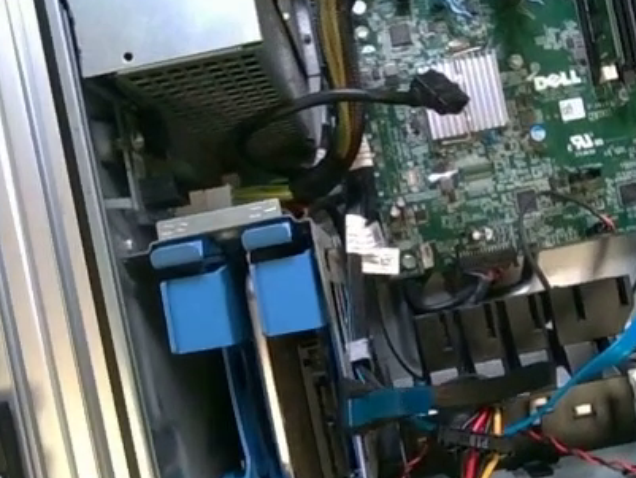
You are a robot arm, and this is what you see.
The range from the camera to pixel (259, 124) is 29 cm.
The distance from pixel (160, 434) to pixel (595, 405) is 18 cm.
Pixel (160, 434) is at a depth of 23 cm.
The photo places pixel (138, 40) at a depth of 23 cm.
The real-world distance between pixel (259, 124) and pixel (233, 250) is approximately 8 cm.
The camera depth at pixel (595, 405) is 26 cm.
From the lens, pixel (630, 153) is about 34 cm away.
